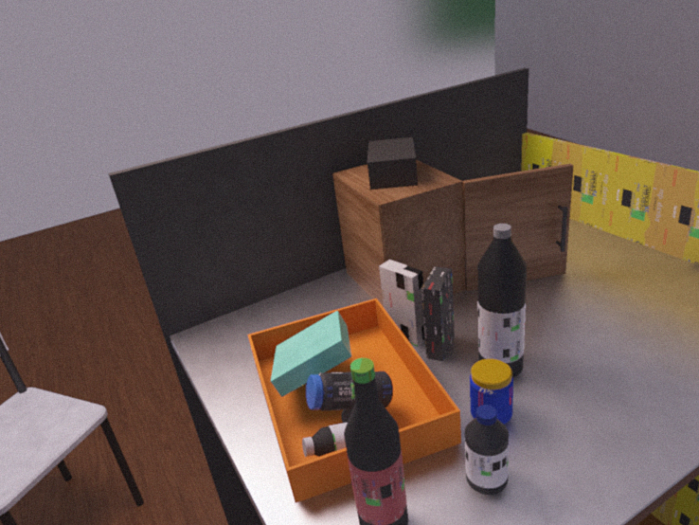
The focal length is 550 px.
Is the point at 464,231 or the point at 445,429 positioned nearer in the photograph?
the point at 445,429

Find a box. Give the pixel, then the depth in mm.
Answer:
(392, 163), 1238 mm

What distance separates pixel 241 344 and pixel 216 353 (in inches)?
2.35

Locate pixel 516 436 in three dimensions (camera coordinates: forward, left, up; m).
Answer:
(0.953, -0.291, -0.302)

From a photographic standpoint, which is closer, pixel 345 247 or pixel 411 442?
pixel 411 442

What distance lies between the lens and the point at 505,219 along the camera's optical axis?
1.297 metres

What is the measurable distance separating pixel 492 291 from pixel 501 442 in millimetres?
283

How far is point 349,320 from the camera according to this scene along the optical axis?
1.259m

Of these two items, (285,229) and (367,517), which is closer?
(367,517)

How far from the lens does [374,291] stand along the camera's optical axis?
1373mm

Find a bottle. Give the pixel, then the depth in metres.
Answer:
(375, 460), 0.728 metres

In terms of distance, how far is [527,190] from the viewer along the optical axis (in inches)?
49.97

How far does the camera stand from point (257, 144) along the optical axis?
1.301 meters

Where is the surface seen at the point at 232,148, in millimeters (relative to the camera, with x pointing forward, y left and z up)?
(1275, 271, 264)

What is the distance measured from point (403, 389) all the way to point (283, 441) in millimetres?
251

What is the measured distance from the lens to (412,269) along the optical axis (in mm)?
1152

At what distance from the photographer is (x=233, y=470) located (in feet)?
5.330

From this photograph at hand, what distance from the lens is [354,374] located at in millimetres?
694

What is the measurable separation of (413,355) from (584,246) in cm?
71.1
